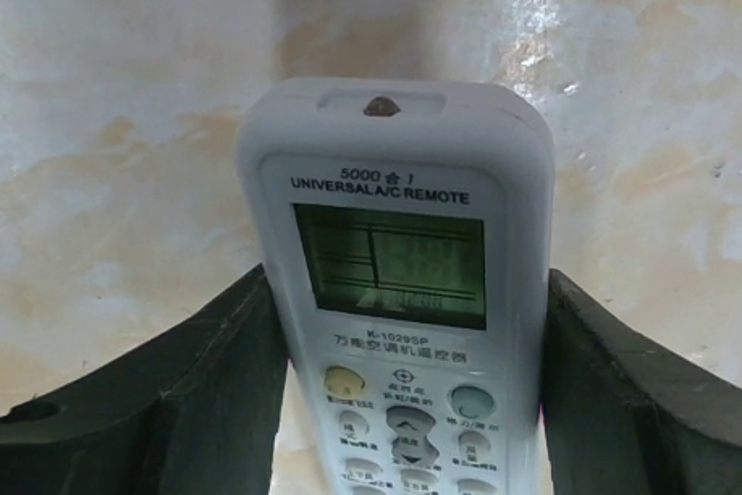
How far off is the remote control at pixel <395, 178> from the hand's fingertips?
About 5.6 cm.
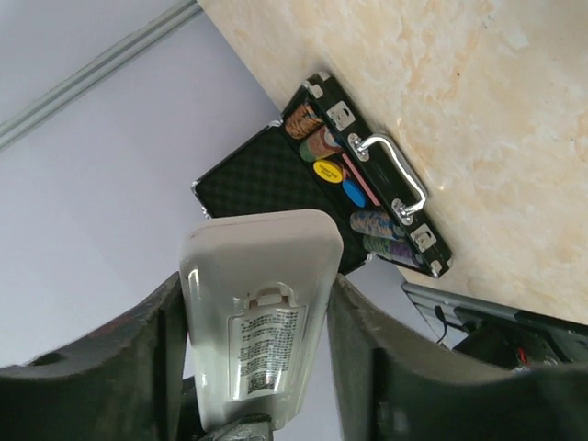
How far off is the labelled back cover at pixel <267, 354> from the hand's fingertips?
About 2.8 cm.
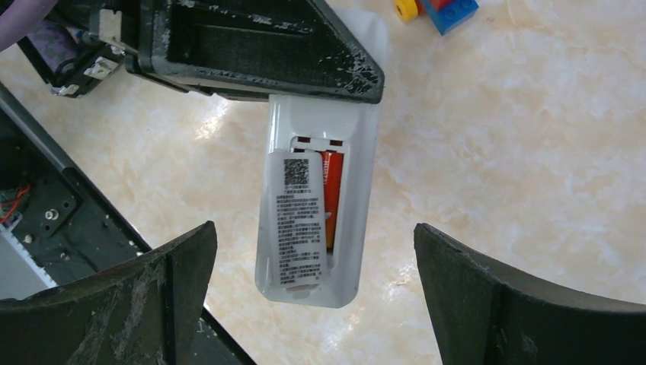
How far off is the cover at pixel <295, 220> from the hand's fingertips?
About 1.4 cm.
